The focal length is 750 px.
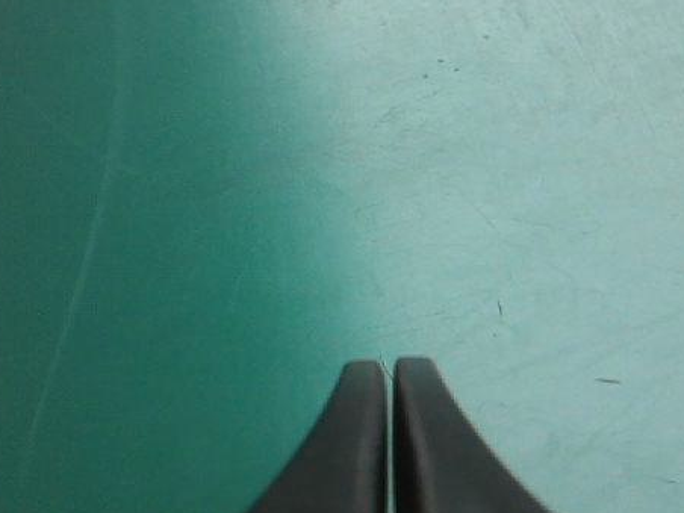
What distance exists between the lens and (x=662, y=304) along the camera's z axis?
31.0 cm

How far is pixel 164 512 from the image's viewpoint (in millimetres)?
295

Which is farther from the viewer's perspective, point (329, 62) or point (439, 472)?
point (329, 62)

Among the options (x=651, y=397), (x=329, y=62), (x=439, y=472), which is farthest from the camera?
(x=329, y=62)

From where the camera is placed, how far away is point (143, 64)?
0.420 metres

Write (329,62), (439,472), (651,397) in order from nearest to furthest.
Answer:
(439,472) < (651,397) < (329,62)

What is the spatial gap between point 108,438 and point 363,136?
180 mm

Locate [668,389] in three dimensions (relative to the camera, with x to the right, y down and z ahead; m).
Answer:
(0.128, 0.052, 0.292)

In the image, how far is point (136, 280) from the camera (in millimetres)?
349

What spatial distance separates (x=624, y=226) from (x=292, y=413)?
0.548 feet

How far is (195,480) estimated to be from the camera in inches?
11.79

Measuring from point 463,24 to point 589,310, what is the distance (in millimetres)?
183

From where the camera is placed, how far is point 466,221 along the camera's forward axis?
342 mm

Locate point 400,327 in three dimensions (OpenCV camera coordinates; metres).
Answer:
(0.025, 0.030, 0.320)

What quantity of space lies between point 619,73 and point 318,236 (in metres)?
0.179

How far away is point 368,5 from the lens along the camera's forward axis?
0.425 metres

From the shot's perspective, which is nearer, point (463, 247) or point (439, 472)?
point (439, 472)

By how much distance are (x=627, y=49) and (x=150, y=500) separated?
0.313 metres

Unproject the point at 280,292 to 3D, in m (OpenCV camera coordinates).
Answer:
(-0.027, 0.016, 0.336)

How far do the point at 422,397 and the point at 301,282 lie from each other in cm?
23.7

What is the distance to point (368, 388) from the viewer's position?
4.15 inches

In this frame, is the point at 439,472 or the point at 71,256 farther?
the point at 71,256

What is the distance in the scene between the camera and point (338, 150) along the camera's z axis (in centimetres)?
37.3
